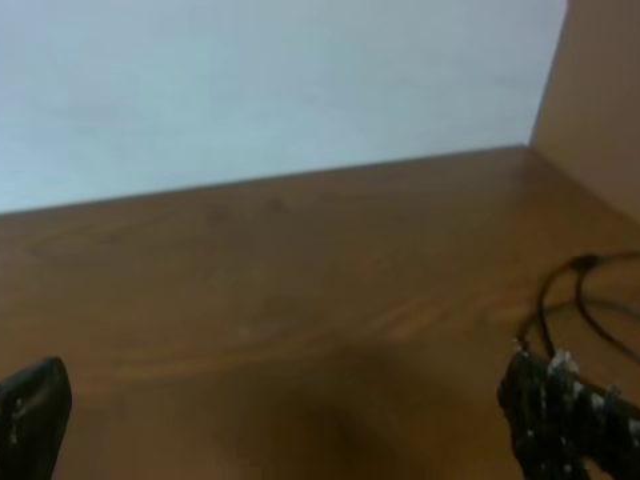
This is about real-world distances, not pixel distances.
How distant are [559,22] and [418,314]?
0.526 m

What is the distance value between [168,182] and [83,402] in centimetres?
37.0

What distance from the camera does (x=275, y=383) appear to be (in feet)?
1.335

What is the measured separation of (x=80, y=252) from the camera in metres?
0.547

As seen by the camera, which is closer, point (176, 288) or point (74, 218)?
point (176, 288)

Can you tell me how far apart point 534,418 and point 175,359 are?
0.392m

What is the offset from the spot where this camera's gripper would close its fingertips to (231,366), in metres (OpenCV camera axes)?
(-0.078, 0.089, 0.325)

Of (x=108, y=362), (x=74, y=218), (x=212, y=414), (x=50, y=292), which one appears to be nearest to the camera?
(x=212, y=414)

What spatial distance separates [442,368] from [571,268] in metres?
0.230

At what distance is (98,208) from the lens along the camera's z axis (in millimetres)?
626

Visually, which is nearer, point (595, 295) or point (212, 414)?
point (212, 414)

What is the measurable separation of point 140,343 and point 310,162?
0.399 meters

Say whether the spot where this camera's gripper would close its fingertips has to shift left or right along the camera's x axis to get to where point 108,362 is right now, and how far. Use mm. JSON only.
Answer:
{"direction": "left", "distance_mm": 204}

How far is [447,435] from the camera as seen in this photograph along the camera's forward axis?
373 millimetres

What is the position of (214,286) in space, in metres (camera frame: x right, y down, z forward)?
(-0.126, 0.054, 0.505)

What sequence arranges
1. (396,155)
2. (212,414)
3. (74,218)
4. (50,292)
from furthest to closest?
(396,155), (74,218), (50,292), (212,414)

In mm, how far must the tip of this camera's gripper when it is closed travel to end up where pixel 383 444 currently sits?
308

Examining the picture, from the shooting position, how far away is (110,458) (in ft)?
1.132

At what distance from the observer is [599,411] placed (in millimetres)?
75

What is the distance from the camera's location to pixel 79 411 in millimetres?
376

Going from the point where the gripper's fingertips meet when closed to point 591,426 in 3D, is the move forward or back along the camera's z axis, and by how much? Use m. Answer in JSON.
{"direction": "back", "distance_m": 0.020}

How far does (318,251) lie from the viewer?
1.824 feet

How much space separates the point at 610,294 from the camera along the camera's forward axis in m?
0.505

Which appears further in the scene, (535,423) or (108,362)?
(108,362)

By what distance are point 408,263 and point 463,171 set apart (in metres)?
0.254

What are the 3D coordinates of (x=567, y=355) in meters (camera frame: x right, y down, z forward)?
(0.234, 0.110, 0.436)

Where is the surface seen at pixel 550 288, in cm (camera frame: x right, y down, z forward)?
(25.6, 5.5, 51.1)
